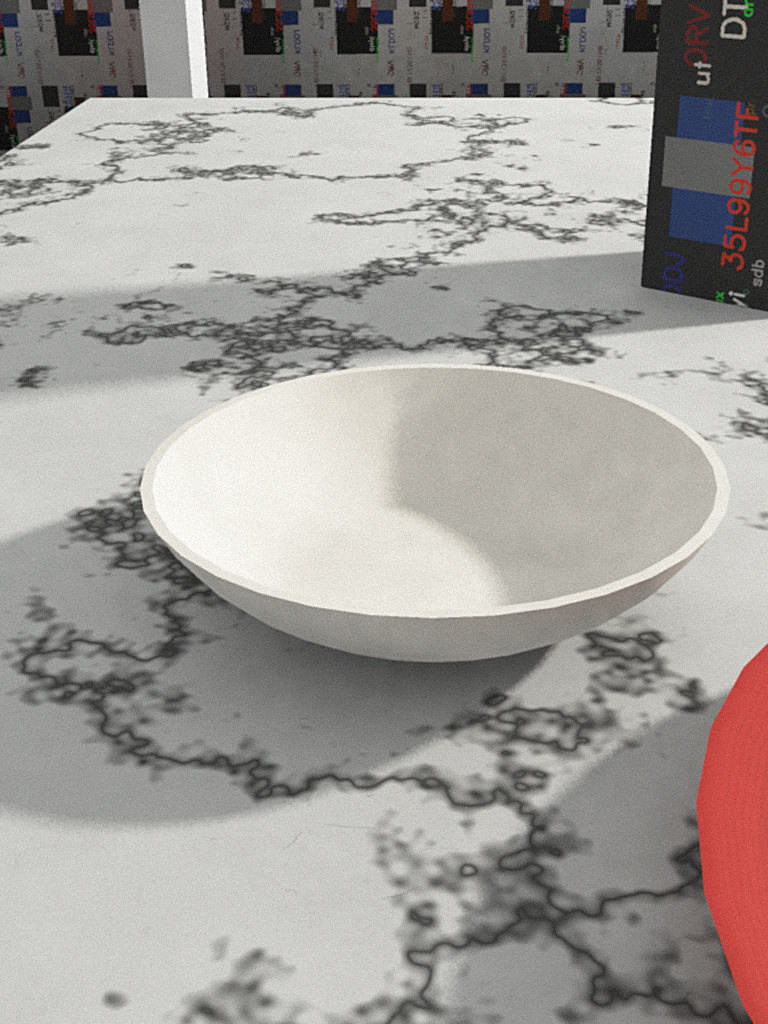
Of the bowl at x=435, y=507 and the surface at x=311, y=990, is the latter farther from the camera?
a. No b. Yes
a
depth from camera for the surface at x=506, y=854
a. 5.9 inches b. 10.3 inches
b
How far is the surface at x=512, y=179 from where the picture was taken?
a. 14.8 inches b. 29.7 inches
b
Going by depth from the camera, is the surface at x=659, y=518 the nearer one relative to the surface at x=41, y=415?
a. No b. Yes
b
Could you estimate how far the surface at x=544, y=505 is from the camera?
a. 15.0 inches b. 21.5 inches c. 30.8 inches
a
